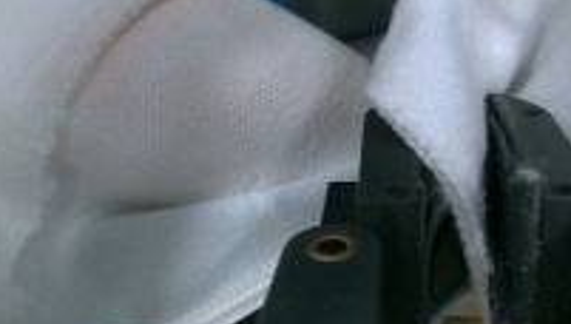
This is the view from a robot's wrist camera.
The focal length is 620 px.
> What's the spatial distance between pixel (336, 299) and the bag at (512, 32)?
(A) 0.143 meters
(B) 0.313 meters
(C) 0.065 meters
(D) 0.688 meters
(C) 0.065 meters
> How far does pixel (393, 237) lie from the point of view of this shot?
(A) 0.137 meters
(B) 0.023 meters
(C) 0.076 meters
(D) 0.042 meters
(C) 0.076 meters
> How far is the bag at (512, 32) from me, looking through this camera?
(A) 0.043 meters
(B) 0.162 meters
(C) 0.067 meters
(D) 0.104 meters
(D) 0.104 meters
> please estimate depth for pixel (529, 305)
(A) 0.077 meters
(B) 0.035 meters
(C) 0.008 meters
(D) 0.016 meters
(A) 0.077 meters
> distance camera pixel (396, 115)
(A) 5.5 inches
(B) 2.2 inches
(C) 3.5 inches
(C) 3.5 inches
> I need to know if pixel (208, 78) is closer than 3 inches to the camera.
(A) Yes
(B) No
(B) No
